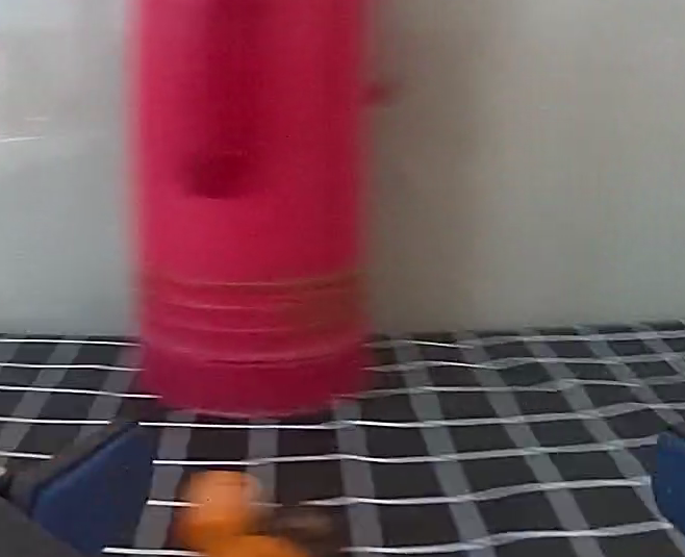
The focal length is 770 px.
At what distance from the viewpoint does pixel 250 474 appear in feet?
1.186

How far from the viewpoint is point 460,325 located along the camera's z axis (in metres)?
0.574

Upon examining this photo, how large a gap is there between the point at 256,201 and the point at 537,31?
264 mm

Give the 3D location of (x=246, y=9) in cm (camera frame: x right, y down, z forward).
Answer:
(-4.8, -13.0, 36.2)

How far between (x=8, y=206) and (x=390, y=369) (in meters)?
0.299

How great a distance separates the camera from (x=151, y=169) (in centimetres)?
40.5

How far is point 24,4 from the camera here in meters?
0.496

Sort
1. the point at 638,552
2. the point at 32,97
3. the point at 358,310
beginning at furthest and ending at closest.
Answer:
the point at 32,97
the point at 358,310
the point at 638,552

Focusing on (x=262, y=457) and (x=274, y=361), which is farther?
(x=274, y=361)

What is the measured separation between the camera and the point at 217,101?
365mm

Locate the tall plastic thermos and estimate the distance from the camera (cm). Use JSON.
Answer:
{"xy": [257, 101], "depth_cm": 37.8}

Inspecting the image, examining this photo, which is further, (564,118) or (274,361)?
(564,118)

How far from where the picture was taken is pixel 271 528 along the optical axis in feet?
0.933

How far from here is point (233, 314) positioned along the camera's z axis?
1.345ft

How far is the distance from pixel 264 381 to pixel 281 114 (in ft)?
0.468

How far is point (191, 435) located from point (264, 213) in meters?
0.122

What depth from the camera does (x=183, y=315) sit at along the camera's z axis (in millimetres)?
416

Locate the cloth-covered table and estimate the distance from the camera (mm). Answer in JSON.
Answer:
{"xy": [632, 476], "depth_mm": 355}

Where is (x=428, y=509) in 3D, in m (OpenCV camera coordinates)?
(0.037, 0.103, 0.334)
